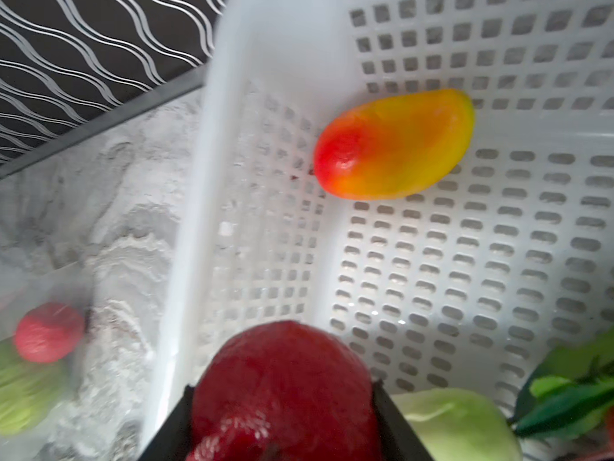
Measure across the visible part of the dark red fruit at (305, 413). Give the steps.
Physical span ≈ 4.7 cm
Edge pixels: (191, 413), (374, 413)
Span in the image = 374 - 191 = 183 px
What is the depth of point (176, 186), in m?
0.296
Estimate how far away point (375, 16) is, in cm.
12.9
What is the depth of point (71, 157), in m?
0.398
